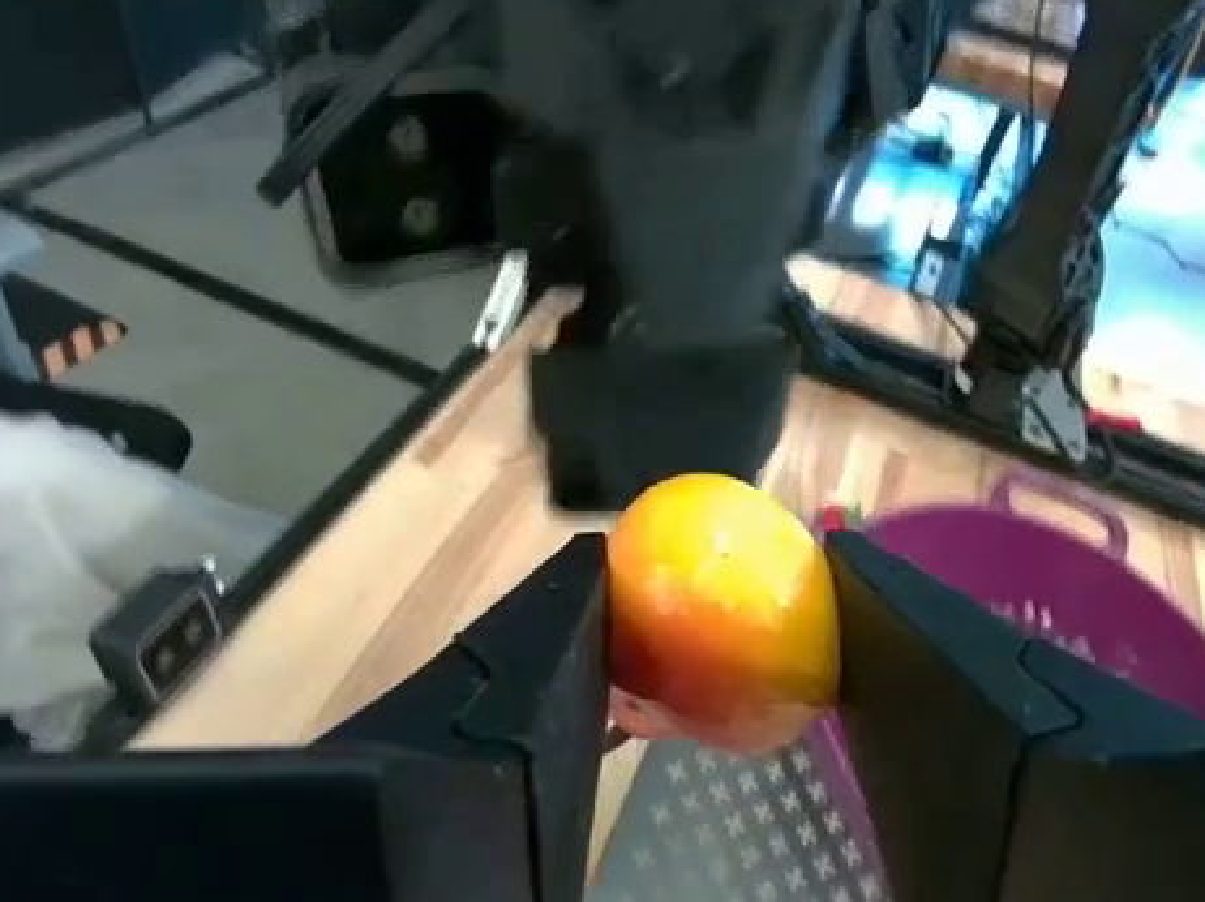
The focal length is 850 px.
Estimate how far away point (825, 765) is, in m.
0.249
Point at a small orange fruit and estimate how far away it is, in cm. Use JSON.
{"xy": [718, 585], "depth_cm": 9.1}
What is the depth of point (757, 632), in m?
0.090
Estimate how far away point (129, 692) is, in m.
0.391
